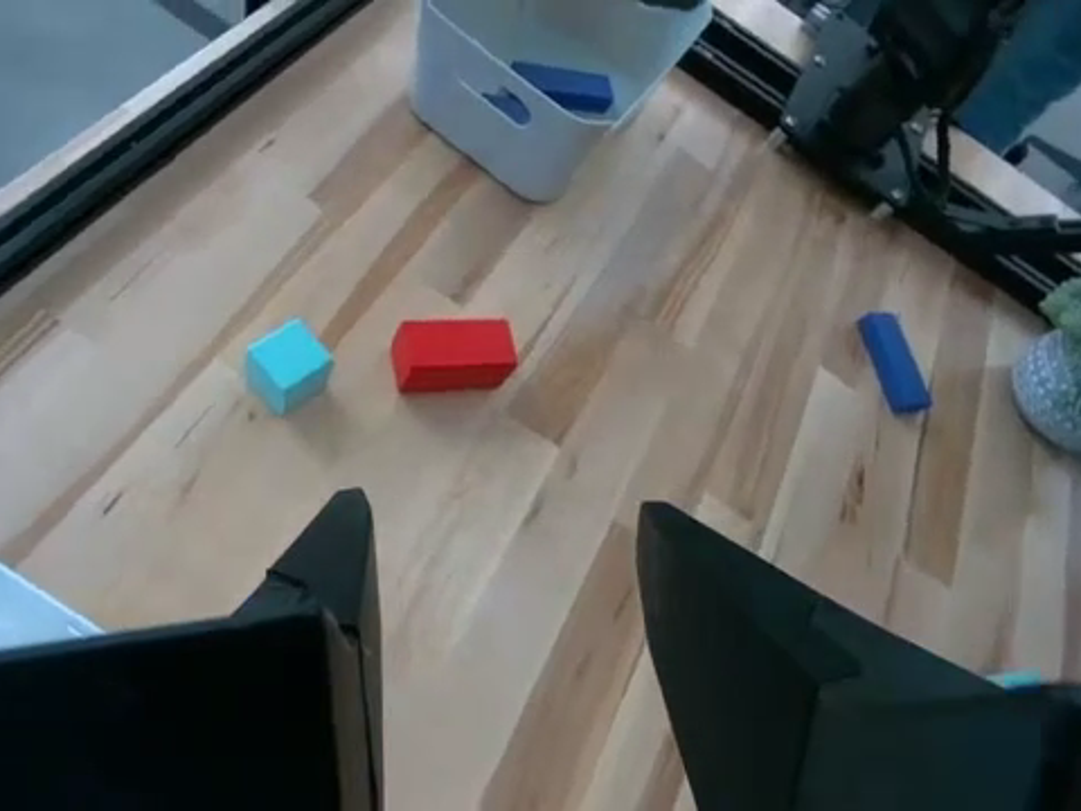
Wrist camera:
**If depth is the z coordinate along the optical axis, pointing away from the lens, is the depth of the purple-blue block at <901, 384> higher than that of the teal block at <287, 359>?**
yes

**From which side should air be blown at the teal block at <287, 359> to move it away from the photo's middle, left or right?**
right

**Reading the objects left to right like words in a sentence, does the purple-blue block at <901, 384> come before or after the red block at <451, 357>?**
after

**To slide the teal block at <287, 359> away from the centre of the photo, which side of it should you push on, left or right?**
right

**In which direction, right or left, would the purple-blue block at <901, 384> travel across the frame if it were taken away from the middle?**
right

